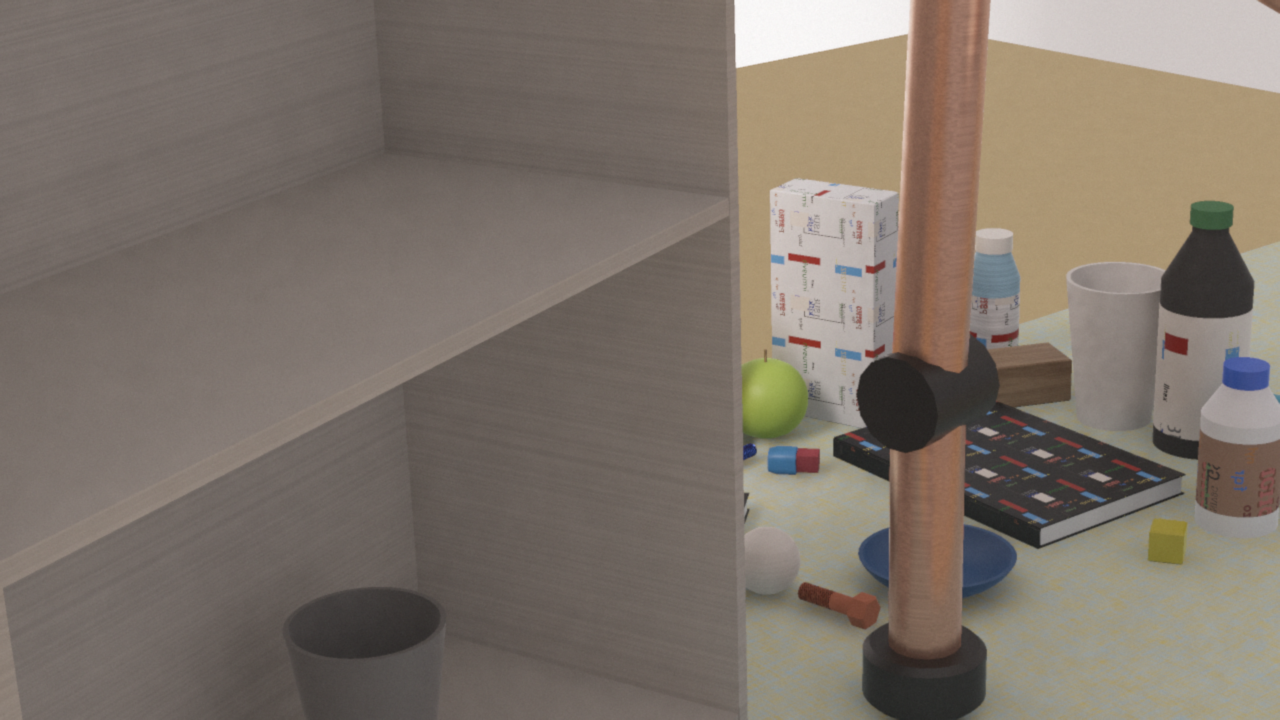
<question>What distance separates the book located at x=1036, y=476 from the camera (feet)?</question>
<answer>4.8</answer>
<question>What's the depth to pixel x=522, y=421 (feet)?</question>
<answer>4.0</answer>
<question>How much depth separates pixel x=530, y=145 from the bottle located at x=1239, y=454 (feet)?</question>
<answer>0.8</answer>
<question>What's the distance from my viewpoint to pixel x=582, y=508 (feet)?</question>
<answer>3.9</answer>
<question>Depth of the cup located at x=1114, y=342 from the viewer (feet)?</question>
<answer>5.1</answer>
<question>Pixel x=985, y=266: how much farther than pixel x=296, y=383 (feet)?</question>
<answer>2.7</answer>
